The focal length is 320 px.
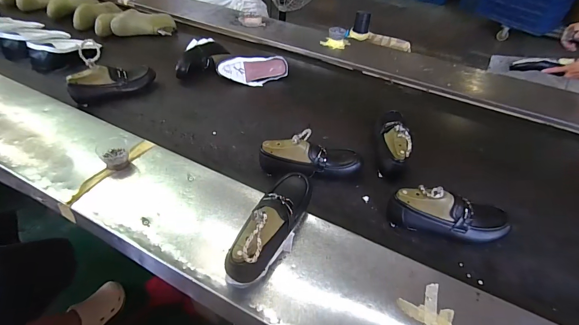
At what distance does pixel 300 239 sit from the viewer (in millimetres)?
607

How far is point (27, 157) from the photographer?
28.01 inches

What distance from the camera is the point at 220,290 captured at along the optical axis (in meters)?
0.53

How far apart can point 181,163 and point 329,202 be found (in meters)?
0.35

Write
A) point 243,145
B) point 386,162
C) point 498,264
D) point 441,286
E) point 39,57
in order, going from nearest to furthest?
point 441,286
point 498,264
point 386,162
point 243,145
point 39,57

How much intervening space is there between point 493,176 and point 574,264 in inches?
10.97

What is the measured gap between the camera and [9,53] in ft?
3.58

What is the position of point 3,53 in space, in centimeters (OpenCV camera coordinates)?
(-99.7, -38.2, 110.1)

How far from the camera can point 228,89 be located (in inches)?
41.06

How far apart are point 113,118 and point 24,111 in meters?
0.23

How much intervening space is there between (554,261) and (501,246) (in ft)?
0.31

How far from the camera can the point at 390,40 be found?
1.46m

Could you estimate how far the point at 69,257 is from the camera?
908 mm

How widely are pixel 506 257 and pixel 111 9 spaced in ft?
5.42

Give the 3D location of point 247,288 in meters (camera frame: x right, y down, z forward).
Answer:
(-0.070, 0.209, 0.528)

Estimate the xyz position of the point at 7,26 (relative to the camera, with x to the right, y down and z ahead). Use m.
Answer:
(-1.053, -0.509, 1.181)

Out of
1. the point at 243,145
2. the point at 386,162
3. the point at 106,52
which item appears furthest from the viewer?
the point at 106,52

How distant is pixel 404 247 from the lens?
651mm

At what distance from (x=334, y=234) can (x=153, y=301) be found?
33.96 inches

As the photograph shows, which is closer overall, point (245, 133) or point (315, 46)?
point (245, 133)

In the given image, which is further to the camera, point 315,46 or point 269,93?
point 315,46

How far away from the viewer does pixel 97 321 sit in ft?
3.55

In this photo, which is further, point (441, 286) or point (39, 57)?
point (39, 57)
